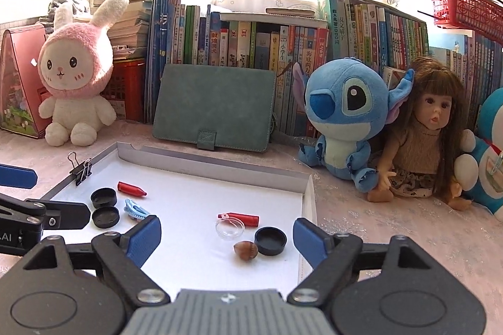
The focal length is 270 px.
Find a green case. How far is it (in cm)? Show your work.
Position in the image: (207, 106)
Endpoints: (210, 149), (217, 66)
Size in pixels = √((217 − 210)² + (149 − 66)²) = 83 px
Real size ≈ 15.4 cm
Depth = focal length × real size / size in pixels = 270 × 15.4 / 83 = 50.1 cm
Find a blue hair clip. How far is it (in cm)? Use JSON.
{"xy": [133, 209], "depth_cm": 28.2}
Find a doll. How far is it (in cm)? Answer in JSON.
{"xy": [415, 164], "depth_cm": 35.6}
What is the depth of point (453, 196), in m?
0.317
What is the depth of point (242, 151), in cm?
46.6
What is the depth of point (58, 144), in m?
0.433
